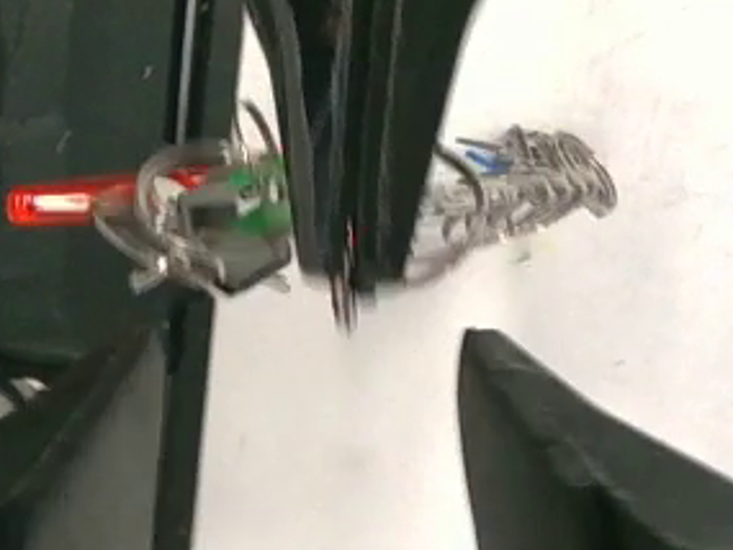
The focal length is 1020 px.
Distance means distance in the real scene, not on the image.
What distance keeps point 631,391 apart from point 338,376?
0.10 meters

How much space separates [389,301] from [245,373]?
0.203 ft

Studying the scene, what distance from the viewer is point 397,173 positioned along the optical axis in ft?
0.38

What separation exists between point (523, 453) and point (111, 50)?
0.29 metres

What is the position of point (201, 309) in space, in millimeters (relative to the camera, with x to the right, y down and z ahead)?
(-62, 13, 379)

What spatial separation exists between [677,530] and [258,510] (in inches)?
13.01

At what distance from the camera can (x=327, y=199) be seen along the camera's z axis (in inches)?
4.64

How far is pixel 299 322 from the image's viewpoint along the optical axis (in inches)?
14.62

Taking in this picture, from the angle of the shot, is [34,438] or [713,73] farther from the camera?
[713,73]

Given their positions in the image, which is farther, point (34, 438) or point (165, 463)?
point (165, 463)

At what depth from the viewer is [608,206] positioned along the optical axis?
33.6 cm

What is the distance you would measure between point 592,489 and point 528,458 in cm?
2.1

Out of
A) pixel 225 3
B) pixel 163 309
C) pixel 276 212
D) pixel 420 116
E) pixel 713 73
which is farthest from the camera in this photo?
pixel 163 309

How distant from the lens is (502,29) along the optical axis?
33.5 centimetres

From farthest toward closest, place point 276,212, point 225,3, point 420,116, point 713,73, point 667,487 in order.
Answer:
point 225,3
point 713,73
point 276,212
point 420,116
point 667,487

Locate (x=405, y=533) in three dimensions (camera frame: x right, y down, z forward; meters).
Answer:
(0.014, 0.096, 0.384)

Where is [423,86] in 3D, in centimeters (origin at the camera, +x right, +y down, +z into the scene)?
(0.6, -2.0, 10.7)

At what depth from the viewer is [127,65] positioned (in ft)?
1.18

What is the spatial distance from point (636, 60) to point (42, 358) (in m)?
0.24

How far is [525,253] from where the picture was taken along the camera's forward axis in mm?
352

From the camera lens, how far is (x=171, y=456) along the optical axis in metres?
0.40

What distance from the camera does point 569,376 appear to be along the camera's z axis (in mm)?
360

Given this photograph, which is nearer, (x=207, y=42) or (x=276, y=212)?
(x=276, y=212)
